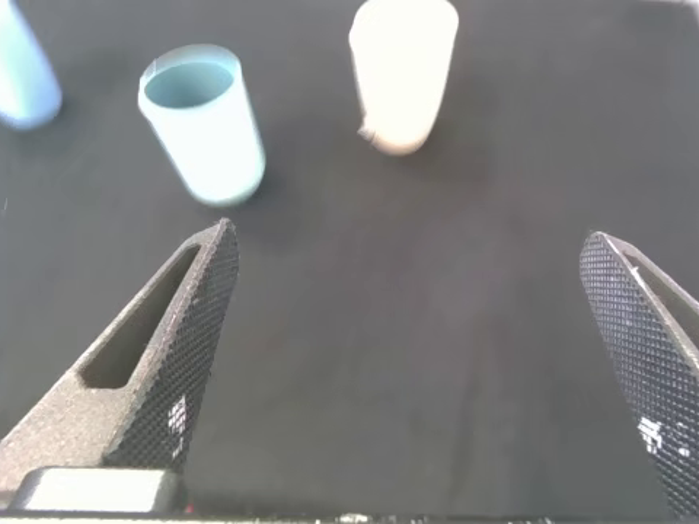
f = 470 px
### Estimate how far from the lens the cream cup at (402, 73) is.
35.4 cm.

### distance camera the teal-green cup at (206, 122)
33.2 cm.

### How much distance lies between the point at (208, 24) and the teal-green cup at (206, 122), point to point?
30.4 cm.

